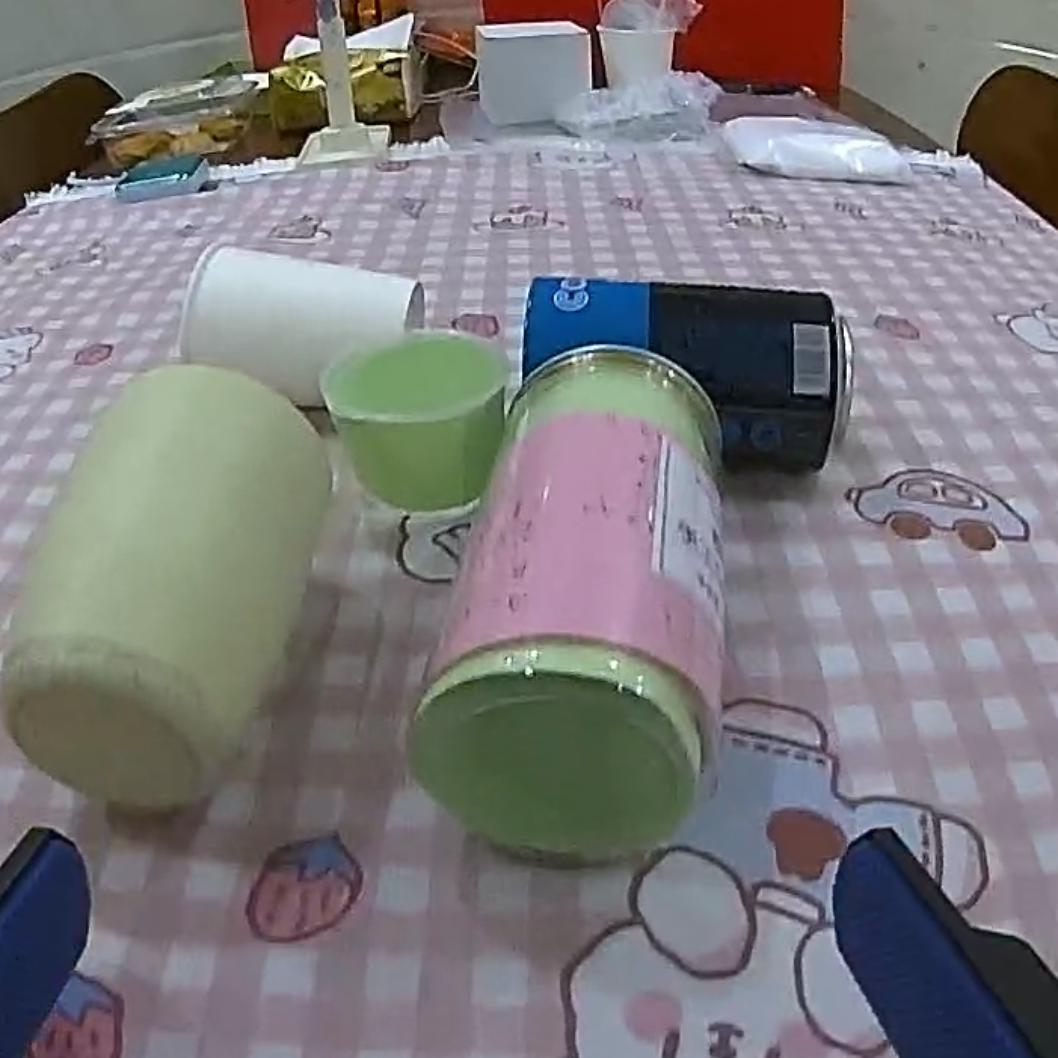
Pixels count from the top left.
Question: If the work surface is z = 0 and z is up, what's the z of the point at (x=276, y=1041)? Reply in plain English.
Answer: Its height is 0.000 metres.

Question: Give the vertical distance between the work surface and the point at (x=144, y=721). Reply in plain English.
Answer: Its height is 0.044 metres.

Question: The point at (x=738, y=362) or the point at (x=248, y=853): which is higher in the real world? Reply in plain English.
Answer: It's the point at (x=738, y=362).

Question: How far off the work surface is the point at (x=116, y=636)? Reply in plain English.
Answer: Its height is 0.062 metres.

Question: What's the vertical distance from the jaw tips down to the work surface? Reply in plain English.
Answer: The drop is 0.082 metres.

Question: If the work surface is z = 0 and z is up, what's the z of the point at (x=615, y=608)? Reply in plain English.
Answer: It's 0.065 metres up.

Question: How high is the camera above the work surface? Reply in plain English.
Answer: It's 0.194 metres up.

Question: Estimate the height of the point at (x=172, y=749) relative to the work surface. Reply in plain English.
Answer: It's 0.035 metres up.

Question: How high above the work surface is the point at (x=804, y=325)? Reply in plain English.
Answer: Its height is 0.061 metres.

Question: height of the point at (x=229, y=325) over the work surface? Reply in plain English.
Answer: Its height is 0.048 metres.

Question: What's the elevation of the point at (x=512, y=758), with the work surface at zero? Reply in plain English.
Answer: It's 0.038 metres up.

